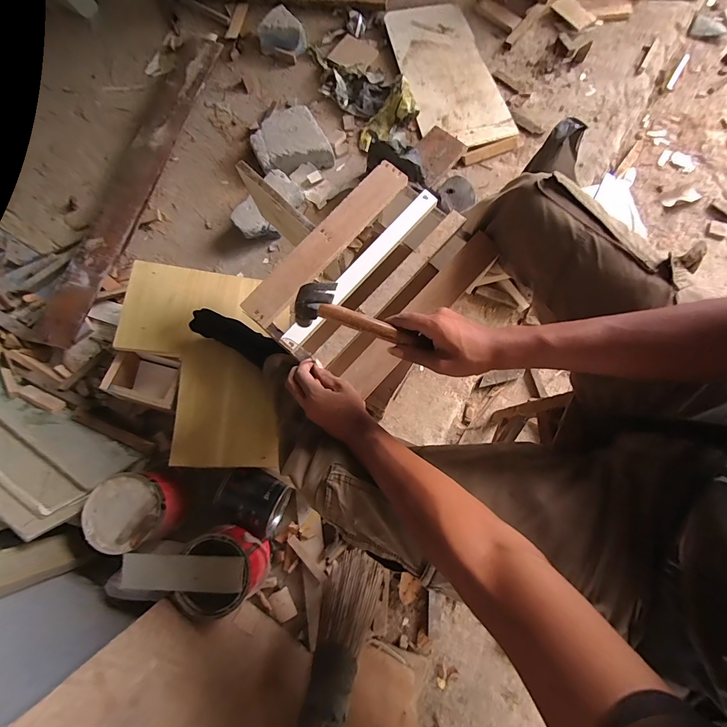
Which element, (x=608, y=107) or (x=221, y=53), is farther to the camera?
(x=221, y=53)

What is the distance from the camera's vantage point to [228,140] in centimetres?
110.8

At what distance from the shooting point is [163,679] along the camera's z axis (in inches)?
22.22

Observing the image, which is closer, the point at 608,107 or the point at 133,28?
the point at 608,107

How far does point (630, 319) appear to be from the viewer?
36.1cm

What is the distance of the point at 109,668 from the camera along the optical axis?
20.94 inches

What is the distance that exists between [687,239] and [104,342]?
163.8cm

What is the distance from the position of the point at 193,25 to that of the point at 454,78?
89.2cm

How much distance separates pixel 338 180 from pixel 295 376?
2.585 ft

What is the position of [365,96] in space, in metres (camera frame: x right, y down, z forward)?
(0.007, -0.815, 1.093)

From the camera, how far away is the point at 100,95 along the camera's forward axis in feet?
3.838

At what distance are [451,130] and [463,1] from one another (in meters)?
0.488

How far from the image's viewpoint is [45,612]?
632 millimetres

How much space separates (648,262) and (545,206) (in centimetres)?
13.8

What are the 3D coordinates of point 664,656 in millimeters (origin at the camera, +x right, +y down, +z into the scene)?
(263, 256, 313)

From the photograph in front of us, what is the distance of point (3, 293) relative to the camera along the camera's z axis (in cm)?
100.5

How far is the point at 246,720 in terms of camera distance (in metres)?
0.581

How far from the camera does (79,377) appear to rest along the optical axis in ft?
3.036

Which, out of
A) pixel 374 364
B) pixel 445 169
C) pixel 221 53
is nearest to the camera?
pixel 374 364

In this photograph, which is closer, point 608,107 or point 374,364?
point 374,364

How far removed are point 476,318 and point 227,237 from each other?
2.417ft

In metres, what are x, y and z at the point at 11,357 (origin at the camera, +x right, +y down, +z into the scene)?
(-0.907, -0.015, 0.923)

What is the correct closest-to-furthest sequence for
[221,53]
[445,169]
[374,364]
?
[374,364], [445,169], [221,53]
